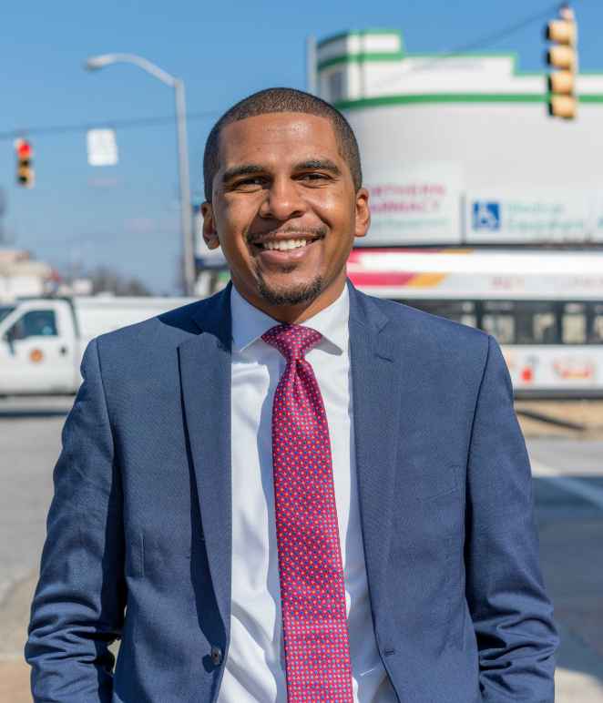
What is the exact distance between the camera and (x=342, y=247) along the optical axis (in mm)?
2203

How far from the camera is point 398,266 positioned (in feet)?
81.7

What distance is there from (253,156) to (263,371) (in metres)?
0.41

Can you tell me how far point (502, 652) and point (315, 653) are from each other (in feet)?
1.28

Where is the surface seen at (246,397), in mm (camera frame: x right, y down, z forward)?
(-106, 88, 2170)

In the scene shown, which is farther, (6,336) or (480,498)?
(6,336)

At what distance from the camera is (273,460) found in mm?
2072

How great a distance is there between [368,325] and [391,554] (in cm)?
46

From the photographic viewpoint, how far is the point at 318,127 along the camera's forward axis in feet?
7.03

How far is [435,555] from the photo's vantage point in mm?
2084

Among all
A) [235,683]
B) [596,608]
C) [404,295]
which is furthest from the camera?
[404,295]

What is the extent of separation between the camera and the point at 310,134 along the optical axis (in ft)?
6.99

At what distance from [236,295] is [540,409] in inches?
845

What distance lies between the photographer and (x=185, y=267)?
93.6ft

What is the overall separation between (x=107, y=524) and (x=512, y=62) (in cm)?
4583

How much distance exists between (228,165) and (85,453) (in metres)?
0.61

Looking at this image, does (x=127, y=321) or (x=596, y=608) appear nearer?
(x=596, y=608)

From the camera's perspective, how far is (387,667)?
197 centimetres

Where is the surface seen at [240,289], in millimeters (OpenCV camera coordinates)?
(-120, -124, 2238)

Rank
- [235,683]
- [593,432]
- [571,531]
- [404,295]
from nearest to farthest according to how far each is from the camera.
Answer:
[235,683], [571,531], [593,432], [404,295]

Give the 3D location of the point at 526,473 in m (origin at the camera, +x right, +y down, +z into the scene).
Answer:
(0.44, 0.24, 2.23)

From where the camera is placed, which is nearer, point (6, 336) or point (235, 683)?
point (235, 683)

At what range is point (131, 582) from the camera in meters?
2.06
